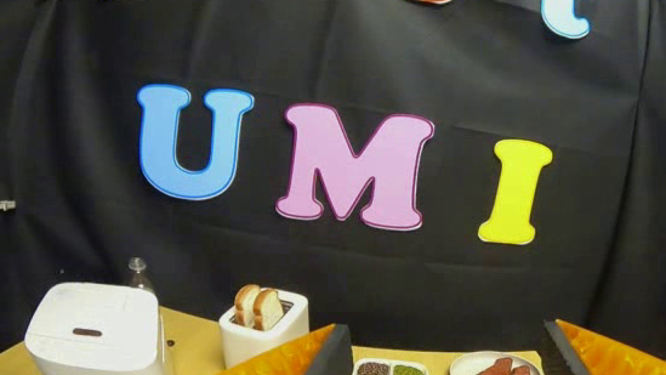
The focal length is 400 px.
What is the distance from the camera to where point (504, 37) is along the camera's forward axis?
91.1 cm

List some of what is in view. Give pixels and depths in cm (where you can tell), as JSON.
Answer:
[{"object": "cooker", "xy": [94, 329]}, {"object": "white toaster", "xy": [268, 341]}, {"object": "small bottle", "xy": [138, 271], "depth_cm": 74.4}]

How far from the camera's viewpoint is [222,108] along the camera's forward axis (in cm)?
96.9

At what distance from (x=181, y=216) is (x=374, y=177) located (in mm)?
543

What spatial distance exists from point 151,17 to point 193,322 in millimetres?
937

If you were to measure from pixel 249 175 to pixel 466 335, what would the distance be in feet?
2.45

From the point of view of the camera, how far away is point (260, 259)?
1004 millimetres

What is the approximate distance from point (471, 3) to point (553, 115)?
0.43m

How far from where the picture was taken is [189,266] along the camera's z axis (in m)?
1.04

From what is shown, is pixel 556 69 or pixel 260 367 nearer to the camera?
pixel 260 367

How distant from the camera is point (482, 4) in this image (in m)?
0.91

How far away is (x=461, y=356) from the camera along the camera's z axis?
757 millimetres

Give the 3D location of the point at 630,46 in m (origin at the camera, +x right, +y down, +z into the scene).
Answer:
(0.897, -0.497, 0.872)

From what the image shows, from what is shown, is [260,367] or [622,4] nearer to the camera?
[260,367]

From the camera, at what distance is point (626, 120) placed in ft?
2.90

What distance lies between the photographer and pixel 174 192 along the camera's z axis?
39.69 inches

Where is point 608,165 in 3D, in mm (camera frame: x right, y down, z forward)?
(763, -57, 895)
